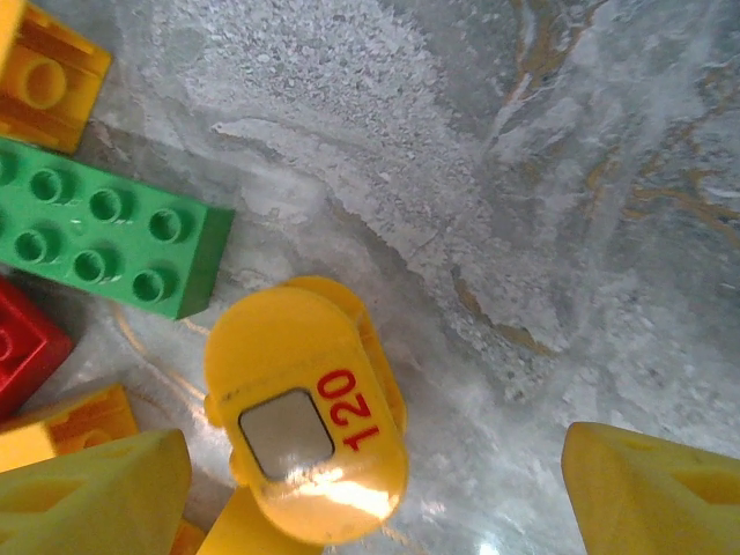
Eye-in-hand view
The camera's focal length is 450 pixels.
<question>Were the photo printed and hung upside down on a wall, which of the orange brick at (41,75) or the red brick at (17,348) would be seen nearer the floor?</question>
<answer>the orange brick</answer>
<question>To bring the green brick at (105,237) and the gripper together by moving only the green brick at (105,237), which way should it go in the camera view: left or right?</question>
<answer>right</answer>
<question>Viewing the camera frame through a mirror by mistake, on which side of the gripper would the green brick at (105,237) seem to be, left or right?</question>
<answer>right</answer>
